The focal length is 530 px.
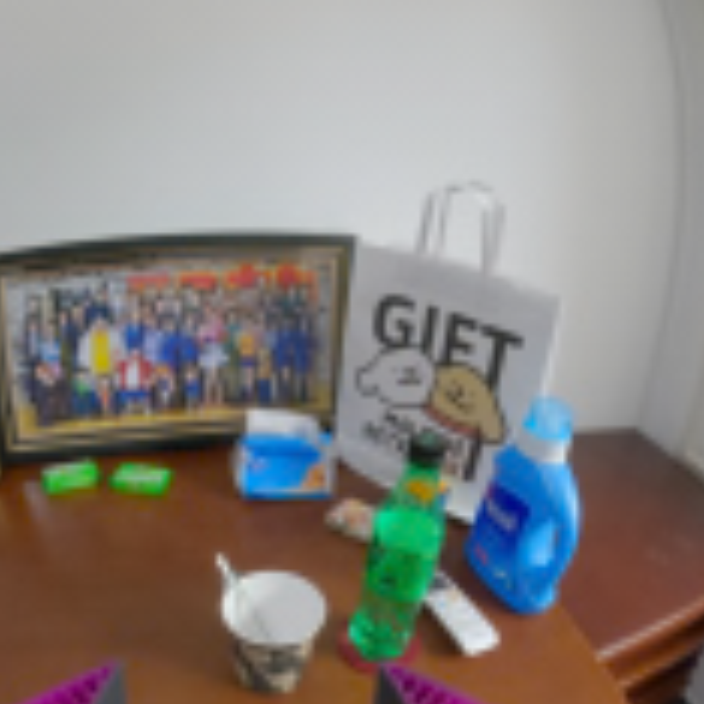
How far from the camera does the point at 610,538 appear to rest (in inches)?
33.02

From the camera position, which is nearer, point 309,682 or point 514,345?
point 309,682

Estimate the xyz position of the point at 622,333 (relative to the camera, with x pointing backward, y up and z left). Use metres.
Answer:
(-1.256, 0.086, -0.717)

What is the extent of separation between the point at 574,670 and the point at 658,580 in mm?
381

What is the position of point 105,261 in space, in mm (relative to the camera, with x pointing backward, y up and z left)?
(-748, 156, 370)

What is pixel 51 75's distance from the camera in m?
0.654

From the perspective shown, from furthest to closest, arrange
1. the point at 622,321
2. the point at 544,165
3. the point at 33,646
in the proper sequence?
the point at 622,321 > the point at 544,165 > the point at 33,646

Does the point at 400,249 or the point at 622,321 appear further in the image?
the point at 622,321

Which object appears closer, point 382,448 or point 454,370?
point 454,370

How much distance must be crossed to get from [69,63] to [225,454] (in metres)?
0.719

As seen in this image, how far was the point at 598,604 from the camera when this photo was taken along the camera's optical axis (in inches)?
26.50

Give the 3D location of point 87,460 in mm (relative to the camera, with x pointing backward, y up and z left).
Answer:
(-770, -165, 430)

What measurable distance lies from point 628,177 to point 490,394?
86.4 centimetres

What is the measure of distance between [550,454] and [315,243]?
50.0 centimetres

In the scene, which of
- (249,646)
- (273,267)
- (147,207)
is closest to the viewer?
(249,646)

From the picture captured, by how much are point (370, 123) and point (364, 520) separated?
668 millimetres

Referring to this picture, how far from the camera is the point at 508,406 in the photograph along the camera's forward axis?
2.175 feet

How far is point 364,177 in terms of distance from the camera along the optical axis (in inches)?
35.79

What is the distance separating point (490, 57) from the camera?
91.4 cm

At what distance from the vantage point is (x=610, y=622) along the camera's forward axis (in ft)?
2.090

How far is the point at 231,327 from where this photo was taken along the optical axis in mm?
844

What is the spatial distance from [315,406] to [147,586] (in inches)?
18.29

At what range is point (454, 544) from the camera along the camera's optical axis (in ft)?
2.241
